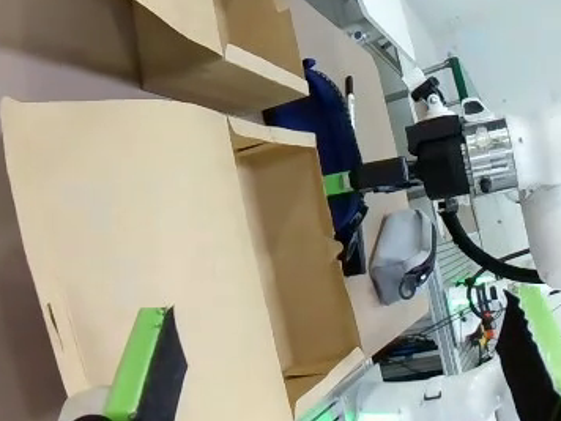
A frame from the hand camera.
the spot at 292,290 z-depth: 61.9 centimeters.
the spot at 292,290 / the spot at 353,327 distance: 7.8 centimeters.
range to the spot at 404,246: 94.6 centimeters.
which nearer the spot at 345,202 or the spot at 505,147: The spot at 505,147.
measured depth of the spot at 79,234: 28.8 centimeters.
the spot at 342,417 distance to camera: 105.2 centimeters.
